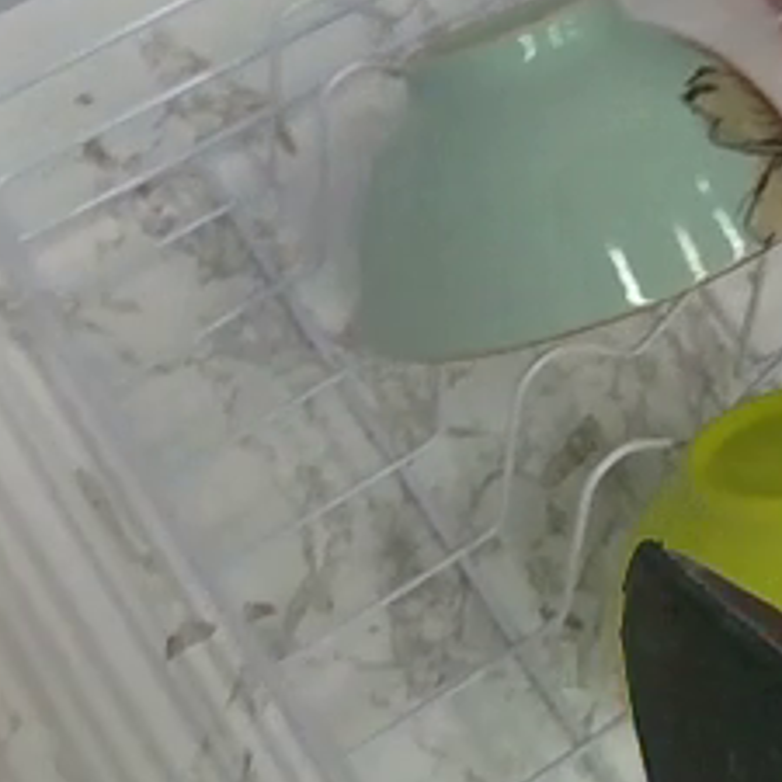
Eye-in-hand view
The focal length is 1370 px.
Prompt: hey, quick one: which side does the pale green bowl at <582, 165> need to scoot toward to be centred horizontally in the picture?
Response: Left

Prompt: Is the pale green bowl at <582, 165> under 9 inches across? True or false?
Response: True

